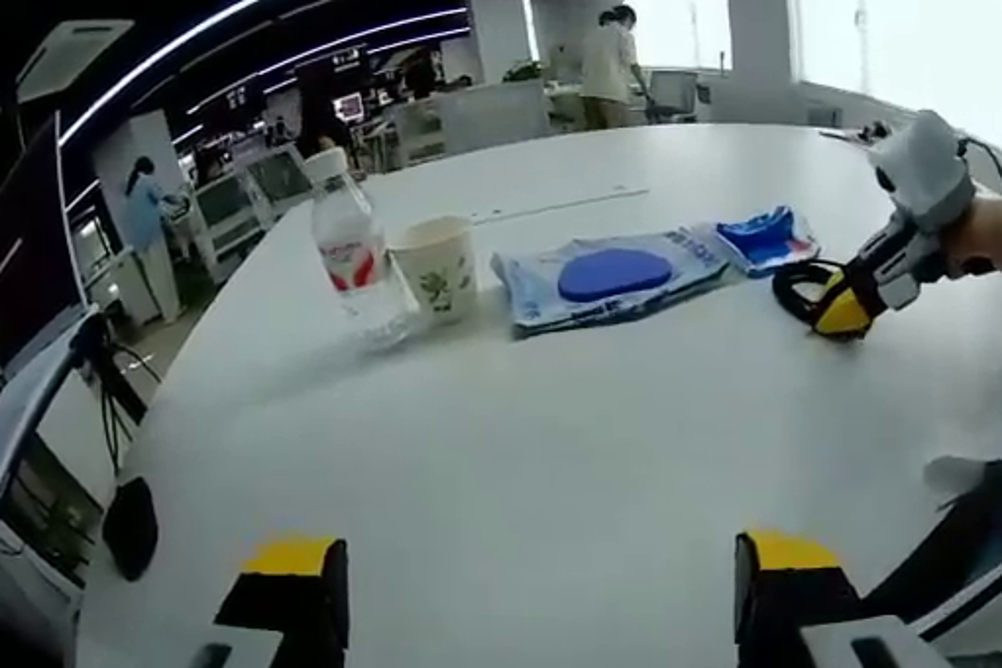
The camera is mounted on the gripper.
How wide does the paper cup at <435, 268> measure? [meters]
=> 0.061 m or so.
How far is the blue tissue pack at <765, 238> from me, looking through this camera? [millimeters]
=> I'd estimate 395 mm.
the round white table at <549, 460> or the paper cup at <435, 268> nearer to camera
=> The round white table, I think.
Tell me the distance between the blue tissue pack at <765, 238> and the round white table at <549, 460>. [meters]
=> About 0.345 m, straight-line.
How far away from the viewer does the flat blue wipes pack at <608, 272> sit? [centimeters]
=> Maybe 37.7 cm.
